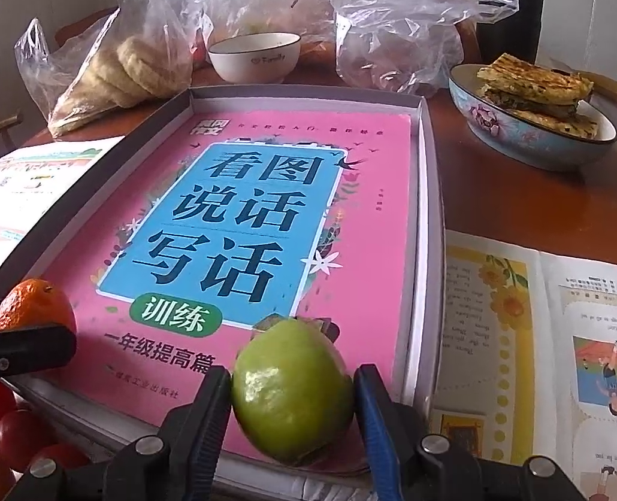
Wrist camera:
Question: By what amount is the point at (335, 96) deeper than the point at (463, 176)? [cm] Return JSON.
Answer: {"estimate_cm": 4.1}

Question: Along the viewing direction, how far away is the point at (526, 187)? [cm] Return JSON.
Answer: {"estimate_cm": 26.1}

Question: Is the point at (381, 29) less than 50 centimeters from the camera? Return JSON.
Answer: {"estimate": true}

Question: Depth of the point at (437, 249) from the viewer? [cm] Return JSON.
Answer: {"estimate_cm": 15.4}

Question: the depth at the point at (316, 72)? [cm] Return JSON.
Answer: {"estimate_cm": 44.7}

